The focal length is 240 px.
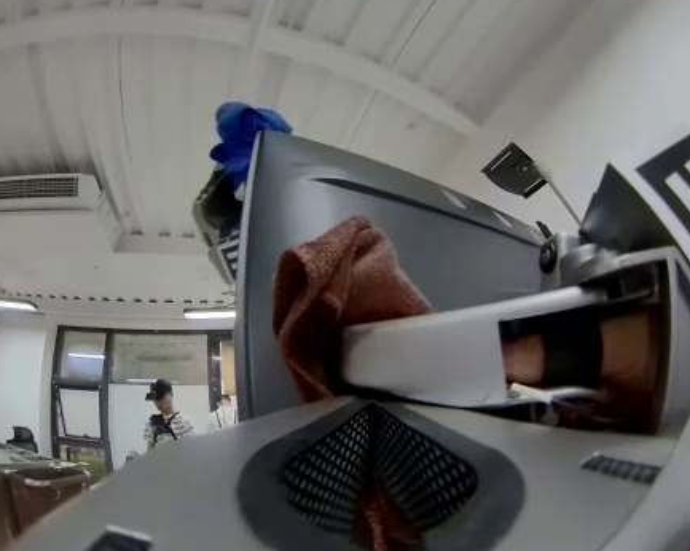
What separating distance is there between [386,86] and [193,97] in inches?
42.77

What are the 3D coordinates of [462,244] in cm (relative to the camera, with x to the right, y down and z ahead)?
(14.5, -3.9, 27.6)

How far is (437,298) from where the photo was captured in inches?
7.87

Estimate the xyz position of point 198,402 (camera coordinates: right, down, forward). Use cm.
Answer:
(-193.3, 164.7, 266.9)

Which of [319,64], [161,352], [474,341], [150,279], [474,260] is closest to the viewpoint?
[474,341]

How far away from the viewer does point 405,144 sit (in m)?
1.622

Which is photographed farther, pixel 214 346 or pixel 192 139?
pixel 214 346

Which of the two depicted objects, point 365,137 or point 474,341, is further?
point 365,137

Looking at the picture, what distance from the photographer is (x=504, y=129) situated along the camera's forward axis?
1190mm

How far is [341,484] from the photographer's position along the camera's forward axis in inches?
3.03

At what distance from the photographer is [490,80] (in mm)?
1174

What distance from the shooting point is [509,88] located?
1106 mm

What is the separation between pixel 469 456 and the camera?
0.178 feet

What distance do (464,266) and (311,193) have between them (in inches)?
7.04

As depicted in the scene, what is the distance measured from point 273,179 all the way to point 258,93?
1.396m

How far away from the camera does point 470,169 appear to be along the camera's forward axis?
143.6 cm

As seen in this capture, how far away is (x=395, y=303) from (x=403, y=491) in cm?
8.4

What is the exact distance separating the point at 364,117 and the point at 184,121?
112.2 centimetres

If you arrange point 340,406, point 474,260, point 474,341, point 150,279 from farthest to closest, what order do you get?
point 150,279, point 474,260, point 340,406, point 474,341

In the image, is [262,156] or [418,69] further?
[418,69]

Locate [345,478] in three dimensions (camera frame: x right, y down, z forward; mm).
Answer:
(-1, 82, 79)

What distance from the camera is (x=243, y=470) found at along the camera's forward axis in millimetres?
50

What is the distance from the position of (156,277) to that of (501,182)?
3147 mm
